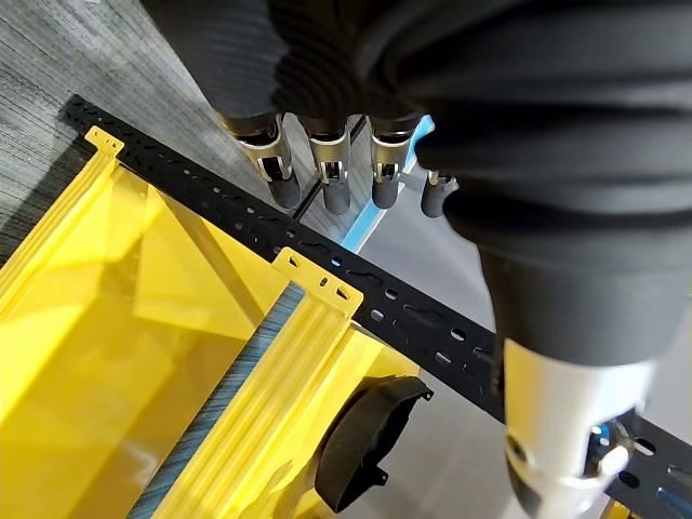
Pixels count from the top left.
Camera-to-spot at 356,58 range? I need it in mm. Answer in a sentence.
The camera is 64 millimetres from the spot at 356,58.
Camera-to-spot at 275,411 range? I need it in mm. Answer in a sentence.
The camera is 239 millimetres from the spot at 275,411.
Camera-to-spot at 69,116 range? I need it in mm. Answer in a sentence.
The camera is 467 millimetres from the spot at 69,116.
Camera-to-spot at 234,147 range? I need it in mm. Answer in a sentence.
The camera is 742 millimetres from the spot at 234,147.
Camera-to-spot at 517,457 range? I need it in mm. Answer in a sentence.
The camera is 76 millimetres from the spot at 517,457.
